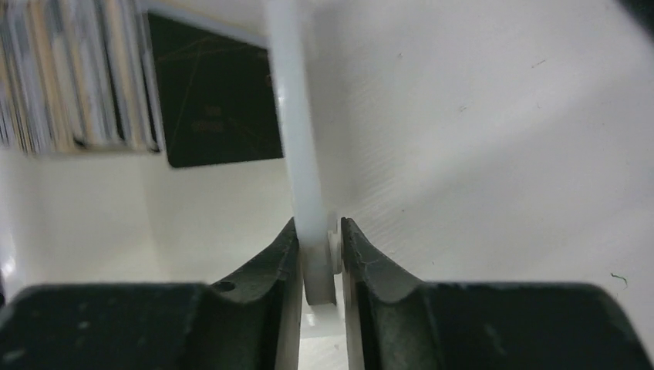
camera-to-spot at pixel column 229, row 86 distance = 19.1 centimetres
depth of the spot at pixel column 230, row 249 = 20.1 centimetres
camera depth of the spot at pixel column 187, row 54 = 19.2 centimetres
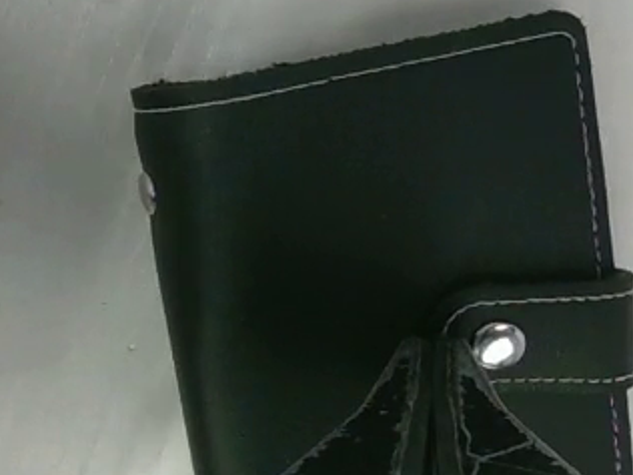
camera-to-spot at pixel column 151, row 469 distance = 15.9 centimetres
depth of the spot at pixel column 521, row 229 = 14.6 centimetres
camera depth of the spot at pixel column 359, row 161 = 14.2 centimetres
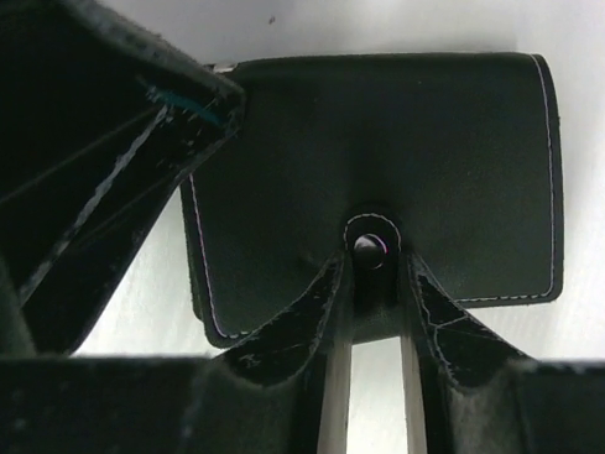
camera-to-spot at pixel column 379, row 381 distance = 17.6 centimetres
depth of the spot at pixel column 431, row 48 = 15.4 centimetres
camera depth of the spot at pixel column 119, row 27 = 8.1 centimetres
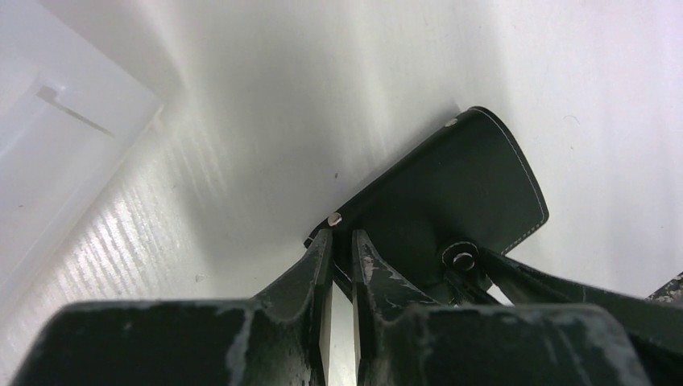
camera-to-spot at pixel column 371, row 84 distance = 15.6 centimetres
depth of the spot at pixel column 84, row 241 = 11.9 centimetres
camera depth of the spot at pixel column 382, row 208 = 15.2 centimetres
